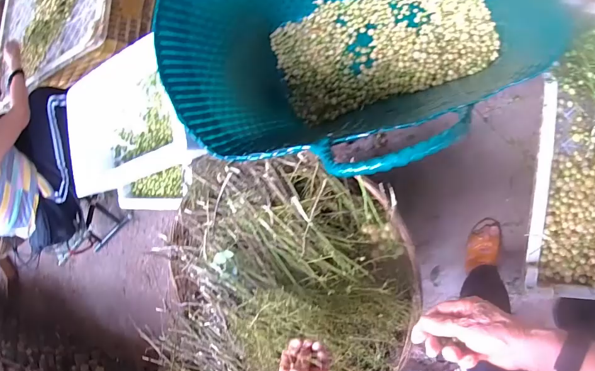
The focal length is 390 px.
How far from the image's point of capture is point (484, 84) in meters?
0.820

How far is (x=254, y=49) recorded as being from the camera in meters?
1.000

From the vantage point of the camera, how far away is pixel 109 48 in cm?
113.9

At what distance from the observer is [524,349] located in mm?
291

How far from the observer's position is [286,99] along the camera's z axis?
1065 mm

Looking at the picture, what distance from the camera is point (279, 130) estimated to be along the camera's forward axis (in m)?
0.948

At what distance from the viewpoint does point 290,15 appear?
3.331 ft

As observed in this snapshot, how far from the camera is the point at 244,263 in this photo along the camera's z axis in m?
0.707
